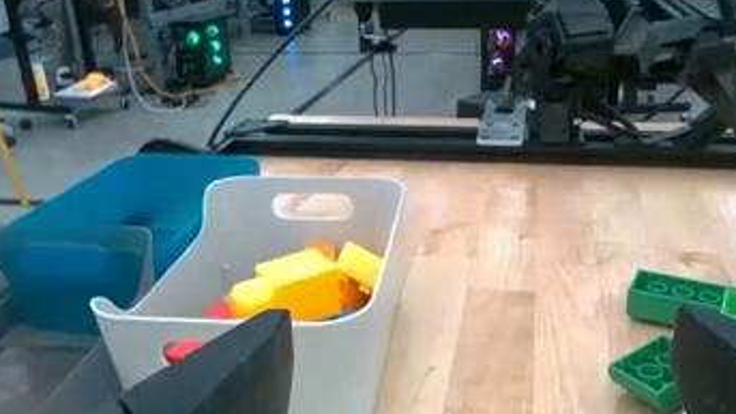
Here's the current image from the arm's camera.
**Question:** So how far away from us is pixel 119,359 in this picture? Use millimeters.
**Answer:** 338 mm

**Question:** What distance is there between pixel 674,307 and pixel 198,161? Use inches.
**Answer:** 15.5 in

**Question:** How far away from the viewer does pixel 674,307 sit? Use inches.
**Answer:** 16.8 in

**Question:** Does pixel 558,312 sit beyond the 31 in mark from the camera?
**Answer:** no

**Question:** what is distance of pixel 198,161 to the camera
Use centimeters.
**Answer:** 60.3 cm

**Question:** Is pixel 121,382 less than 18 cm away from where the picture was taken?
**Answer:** no

